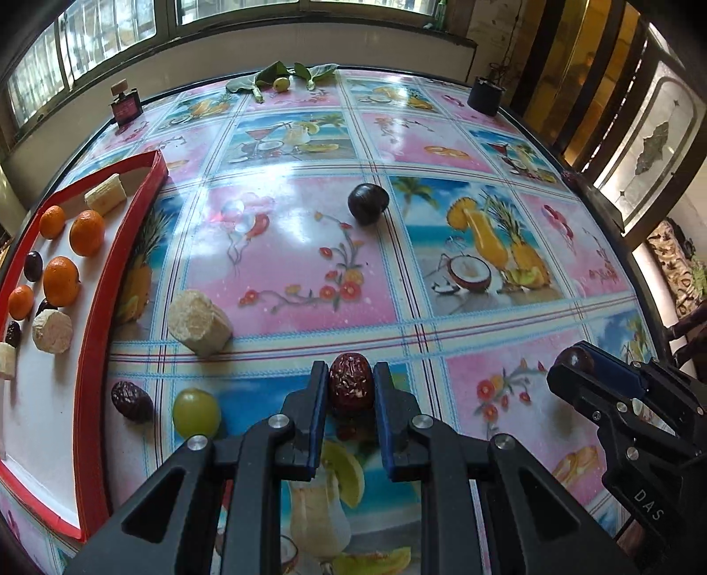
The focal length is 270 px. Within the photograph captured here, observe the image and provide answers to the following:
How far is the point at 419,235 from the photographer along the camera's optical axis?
17.7 centimetres

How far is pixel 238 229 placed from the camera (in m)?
0.166

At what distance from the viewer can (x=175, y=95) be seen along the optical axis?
1.059 ft

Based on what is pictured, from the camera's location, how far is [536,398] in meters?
0.127

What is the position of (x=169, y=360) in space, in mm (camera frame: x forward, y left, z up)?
(122, 99, -33)

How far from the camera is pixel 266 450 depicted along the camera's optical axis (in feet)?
0.213

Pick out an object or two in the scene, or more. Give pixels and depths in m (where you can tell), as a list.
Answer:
- red tray (95, 336)
- wrinkled red date (351, 388): 0.107 m

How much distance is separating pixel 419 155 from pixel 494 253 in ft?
0.403

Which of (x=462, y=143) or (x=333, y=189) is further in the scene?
(x=462, y=143)

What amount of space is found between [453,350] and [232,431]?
0.121 metres

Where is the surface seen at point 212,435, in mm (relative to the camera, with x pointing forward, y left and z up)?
(100, 62, -61)

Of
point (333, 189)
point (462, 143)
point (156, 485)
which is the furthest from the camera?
point (462, 143)

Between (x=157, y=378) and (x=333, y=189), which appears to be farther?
(x=333, y=189)

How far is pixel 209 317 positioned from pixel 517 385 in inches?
6.60

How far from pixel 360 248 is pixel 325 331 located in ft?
0.193

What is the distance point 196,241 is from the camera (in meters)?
0.159

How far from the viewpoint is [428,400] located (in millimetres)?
126

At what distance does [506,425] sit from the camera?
12.0 centimetres
